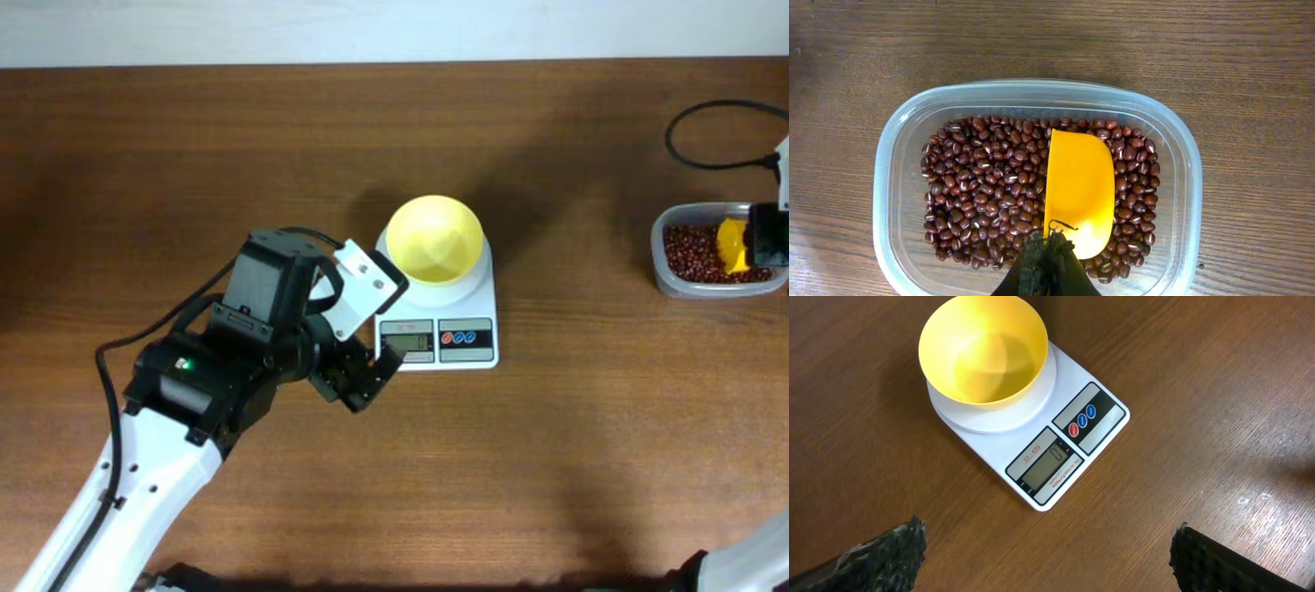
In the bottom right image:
### Project the fingertip-to-white scale located at 1068,444 vector onto the approach axis: how long is it? Roughly is fine.
~191 mm

### how far is the hand from the pale yellow bowl located at 984,349 at the finger tips
Roughly is fine.
~252 mm

### Could you work out how far sideways the hand must move to line up with the white scale located at 1068,444? Roughly is fine.
Right 18 mm

